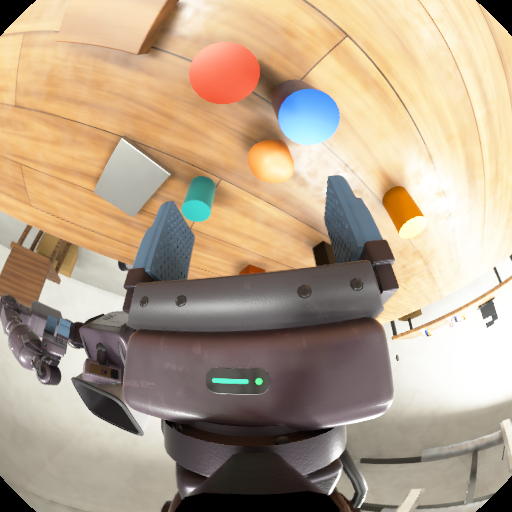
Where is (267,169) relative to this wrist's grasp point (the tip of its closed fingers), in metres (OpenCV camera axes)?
(0.016, -0.072, 0.099)

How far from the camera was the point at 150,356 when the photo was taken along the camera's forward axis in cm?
5.7

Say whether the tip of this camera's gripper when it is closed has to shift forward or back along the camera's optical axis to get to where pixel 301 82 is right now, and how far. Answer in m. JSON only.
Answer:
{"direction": "forward", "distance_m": 0.028}

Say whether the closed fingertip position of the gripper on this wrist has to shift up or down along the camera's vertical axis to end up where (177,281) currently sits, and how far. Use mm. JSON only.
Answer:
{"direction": "down", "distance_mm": 40}

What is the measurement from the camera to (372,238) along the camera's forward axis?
76mm

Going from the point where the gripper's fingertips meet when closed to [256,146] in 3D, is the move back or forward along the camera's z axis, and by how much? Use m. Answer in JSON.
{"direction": "forward", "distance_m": 0.097}

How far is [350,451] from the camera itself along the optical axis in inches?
131.32

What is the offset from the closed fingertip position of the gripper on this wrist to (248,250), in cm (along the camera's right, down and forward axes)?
(-1.5, 1.8, 33.6)

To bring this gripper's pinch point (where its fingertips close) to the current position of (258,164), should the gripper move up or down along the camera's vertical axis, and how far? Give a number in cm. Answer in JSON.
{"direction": "up", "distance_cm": 7.9}

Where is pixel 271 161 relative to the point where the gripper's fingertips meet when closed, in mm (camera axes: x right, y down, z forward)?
(20, -80, 92)

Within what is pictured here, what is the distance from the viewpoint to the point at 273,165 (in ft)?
0.732

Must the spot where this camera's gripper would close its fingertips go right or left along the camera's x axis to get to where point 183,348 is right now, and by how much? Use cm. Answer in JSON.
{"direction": "left", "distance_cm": 2.1}

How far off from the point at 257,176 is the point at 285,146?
0.053 m

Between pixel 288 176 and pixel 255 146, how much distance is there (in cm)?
5.6

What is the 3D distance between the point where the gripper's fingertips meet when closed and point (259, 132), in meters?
0.176

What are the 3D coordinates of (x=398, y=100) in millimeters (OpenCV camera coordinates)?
(198, -216, 173)

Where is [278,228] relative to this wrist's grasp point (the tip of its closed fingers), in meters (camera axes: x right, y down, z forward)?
(0.047, -0.024, 0.276)

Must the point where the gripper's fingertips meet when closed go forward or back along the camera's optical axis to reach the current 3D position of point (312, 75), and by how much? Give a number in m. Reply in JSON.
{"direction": "forward", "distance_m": 0.041}

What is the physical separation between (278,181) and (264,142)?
0.054 metres

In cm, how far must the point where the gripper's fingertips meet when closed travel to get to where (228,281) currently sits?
7.0
